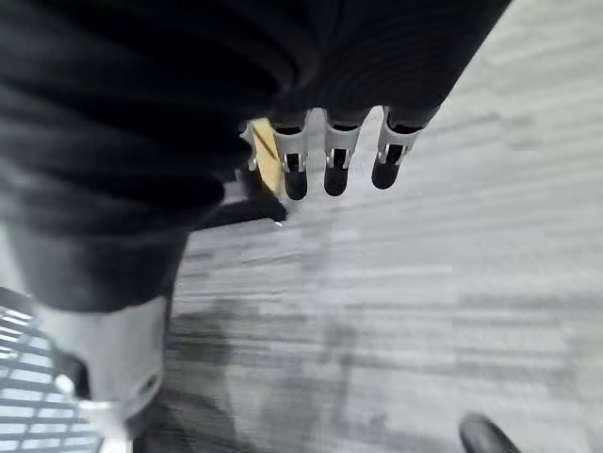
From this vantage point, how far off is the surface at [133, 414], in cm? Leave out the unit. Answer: 8.0
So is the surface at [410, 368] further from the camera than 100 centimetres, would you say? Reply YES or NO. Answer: NO
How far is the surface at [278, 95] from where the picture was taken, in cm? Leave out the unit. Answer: 6.9
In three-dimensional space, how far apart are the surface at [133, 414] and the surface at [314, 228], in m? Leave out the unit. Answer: 0.603
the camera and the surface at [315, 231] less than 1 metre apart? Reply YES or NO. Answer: YES
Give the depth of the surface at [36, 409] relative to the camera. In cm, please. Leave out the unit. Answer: 33.5
